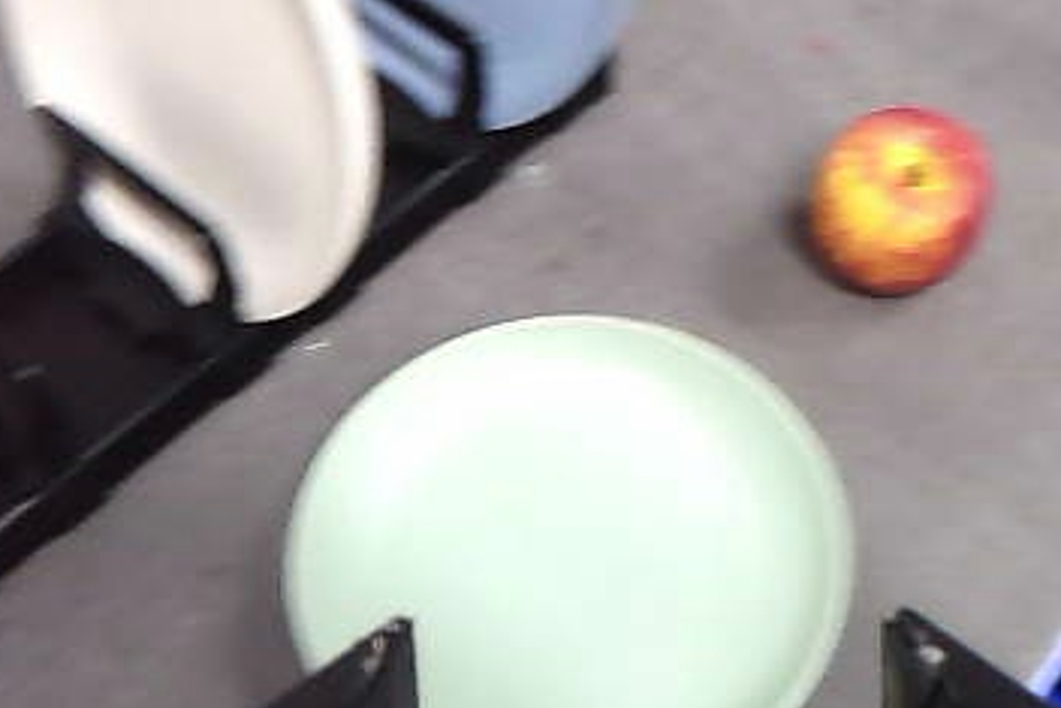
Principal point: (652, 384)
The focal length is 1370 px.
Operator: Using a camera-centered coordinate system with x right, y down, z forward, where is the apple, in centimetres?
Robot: (10.1, -8.0, 55.5)
